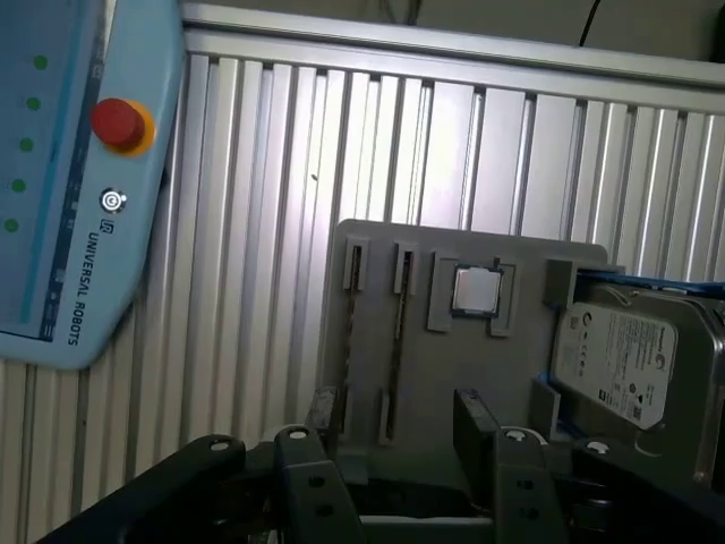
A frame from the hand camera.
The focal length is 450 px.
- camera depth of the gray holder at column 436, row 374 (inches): 13
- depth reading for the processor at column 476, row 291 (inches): 13
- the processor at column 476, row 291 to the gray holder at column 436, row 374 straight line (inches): 3
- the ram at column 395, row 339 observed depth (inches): 13
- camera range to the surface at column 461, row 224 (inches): 13
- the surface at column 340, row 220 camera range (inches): 13
